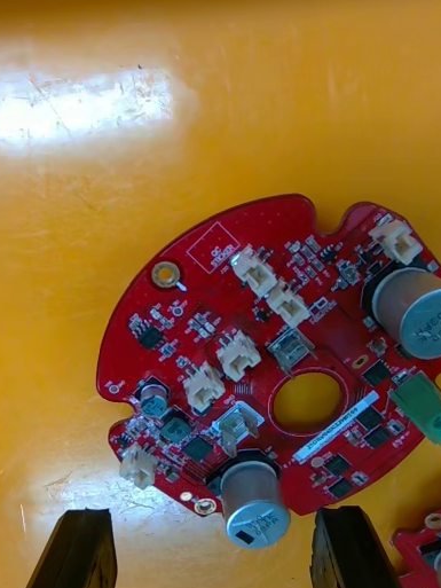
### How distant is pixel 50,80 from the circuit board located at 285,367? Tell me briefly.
Close to 83 mm.

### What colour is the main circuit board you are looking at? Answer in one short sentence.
The circuit board is red.

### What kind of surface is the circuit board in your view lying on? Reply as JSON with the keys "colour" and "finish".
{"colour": "yellow-orange", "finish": "glossy"}

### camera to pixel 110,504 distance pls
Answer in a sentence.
I'd say 132 mm.

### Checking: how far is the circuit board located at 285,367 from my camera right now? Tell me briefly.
Around 104 mm.

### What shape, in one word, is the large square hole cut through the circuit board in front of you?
Round

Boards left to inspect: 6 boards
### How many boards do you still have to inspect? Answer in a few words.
6 boards left

